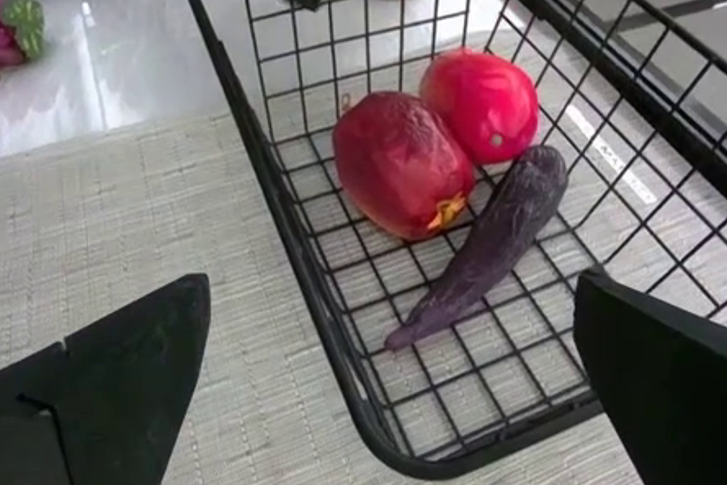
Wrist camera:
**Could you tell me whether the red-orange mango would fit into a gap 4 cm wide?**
No.

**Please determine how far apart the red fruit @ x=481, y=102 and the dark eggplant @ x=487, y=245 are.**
8.4 cm.

